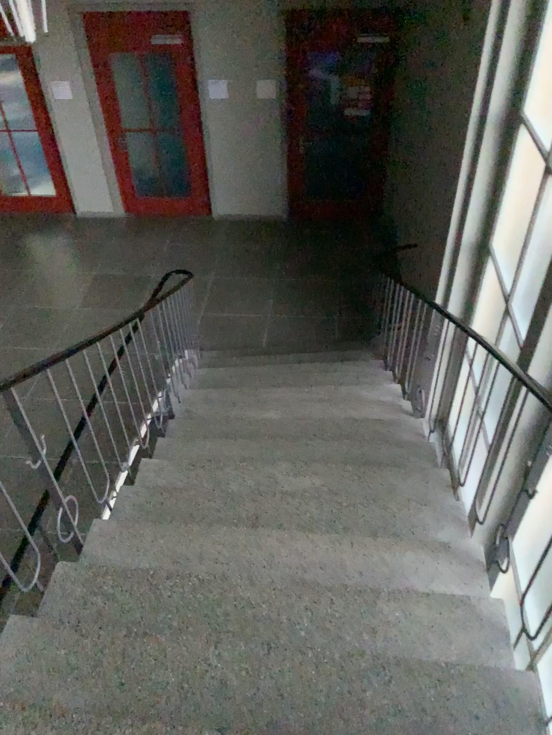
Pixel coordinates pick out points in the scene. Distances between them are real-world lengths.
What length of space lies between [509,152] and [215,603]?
3.02m

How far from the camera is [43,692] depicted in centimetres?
171

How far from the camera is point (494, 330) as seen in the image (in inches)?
141

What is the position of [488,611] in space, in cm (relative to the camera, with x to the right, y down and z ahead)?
(74, 88, 211)

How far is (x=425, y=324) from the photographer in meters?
3.86

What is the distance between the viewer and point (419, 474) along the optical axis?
3.23m

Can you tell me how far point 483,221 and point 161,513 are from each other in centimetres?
269

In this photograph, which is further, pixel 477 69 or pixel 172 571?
pixel 477 69

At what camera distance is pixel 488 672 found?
1.83 metres

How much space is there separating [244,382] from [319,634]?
2.81 meters

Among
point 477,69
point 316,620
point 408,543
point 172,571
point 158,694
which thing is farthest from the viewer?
point 477,69

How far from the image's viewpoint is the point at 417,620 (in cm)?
207

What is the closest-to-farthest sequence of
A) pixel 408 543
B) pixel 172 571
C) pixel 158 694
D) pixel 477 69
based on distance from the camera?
pixel 158 694
pixel 172 571
pixel 408 543
pixel 477 69

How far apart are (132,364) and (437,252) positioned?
2.80 m

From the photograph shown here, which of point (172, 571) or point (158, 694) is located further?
point (172, 571)

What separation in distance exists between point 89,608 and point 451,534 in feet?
4.92

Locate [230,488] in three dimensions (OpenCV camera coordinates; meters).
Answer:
(-0.22, 0.64, 3.02)

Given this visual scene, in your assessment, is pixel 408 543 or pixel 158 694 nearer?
pixel 158 694

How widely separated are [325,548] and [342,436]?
1275 millimetres

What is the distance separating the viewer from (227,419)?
13.0 feet

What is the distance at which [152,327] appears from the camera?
3744mm

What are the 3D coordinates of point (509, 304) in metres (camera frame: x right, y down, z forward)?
(1.32, -0.31, 3.43)

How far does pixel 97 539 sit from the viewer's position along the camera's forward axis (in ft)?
8.22
